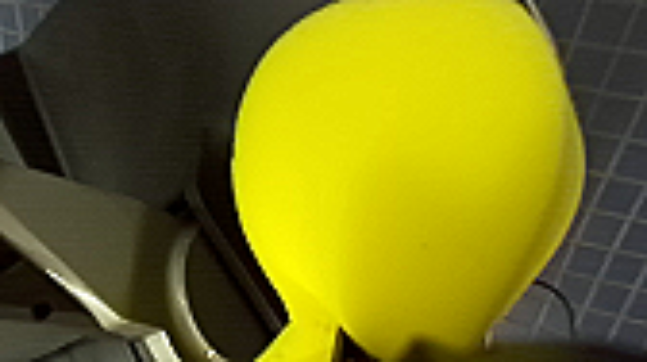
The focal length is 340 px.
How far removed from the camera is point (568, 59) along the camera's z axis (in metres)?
0.421

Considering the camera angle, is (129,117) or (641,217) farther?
(641,217)

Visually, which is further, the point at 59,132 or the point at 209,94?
the point at 59,132

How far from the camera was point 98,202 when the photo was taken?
0.190 metres

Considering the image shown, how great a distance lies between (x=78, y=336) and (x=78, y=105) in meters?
0.256

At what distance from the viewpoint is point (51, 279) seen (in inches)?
6.48

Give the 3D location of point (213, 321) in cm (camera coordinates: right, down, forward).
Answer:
(-6.2, 8.4, 20.6)

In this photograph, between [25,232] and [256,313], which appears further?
[256,313]

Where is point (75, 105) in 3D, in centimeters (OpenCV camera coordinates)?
(-24.2, -7.9, 33.8)

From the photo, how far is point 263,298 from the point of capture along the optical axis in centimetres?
22.5

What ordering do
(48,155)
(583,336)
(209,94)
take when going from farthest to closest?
(583,336), (48,155), (209,94)

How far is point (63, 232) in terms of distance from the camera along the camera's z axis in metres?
0.172

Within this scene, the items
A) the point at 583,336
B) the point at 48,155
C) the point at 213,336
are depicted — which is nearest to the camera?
the point at 213,336

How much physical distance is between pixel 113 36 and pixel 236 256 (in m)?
0.246

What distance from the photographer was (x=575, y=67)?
422 mm

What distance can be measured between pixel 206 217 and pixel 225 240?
2.0 cm

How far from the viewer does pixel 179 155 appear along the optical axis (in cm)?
28.9

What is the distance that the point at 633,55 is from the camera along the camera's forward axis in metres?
0.406

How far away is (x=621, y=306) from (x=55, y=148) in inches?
30.78

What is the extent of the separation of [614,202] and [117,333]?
594 mm

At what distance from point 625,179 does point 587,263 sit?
134 millimetres

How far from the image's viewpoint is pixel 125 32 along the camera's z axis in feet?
0.996

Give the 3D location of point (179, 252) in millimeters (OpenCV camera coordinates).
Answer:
(-84, 42, 209)
